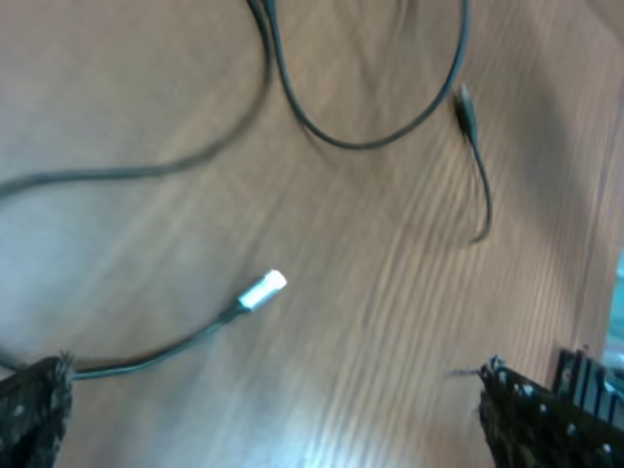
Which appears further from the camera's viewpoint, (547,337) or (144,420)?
(547,337)

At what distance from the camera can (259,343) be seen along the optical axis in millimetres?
254

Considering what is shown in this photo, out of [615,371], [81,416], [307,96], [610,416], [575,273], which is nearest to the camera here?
[81,416]

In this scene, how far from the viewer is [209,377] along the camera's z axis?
236 millimetres

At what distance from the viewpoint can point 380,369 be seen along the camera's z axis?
0.295 metres

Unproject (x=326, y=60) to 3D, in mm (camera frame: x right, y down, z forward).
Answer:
(10, -129, 315)

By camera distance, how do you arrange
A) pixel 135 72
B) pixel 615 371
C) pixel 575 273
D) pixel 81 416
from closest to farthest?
pixel 81 416 → pixel 135 72 → pixel 575 273 → pixel 615 371

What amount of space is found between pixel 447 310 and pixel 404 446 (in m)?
0.105

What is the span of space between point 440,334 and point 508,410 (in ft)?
0.818

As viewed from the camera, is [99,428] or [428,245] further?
[428,245]

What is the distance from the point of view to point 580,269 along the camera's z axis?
16.88 inches

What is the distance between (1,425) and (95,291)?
15.8 centimetres

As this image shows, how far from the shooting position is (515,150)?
408 millimetres

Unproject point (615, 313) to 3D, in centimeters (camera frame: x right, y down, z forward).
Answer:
(76.4, 20.2, 111.7)

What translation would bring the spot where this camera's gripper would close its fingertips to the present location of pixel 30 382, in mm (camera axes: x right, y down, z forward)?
(-47, -5, -17)

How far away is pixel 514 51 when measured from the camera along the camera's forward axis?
0.434 m

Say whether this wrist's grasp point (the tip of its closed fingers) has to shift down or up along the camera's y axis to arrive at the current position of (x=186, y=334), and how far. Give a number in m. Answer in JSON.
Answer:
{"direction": "down", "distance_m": 0.023}

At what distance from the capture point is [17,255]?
0.199 m

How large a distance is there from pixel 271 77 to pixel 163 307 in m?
0.169

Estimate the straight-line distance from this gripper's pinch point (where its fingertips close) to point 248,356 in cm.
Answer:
16.2

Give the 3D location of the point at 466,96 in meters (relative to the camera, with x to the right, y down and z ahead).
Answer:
(0.134, -0.120, 0.381)

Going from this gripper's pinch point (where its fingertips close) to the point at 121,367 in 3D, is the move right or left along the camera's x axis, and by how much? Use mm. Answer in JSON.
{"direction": "left", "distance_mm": 92}

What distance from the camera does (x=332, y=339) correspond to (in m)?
0.279

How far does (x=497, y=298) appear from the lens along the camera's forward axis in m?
0.364

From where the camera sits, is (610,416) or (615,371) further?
(615,371)

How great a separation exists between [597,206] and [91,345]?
0.491 meters

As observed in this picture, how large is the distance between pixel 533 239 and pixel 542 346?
9.5 cm
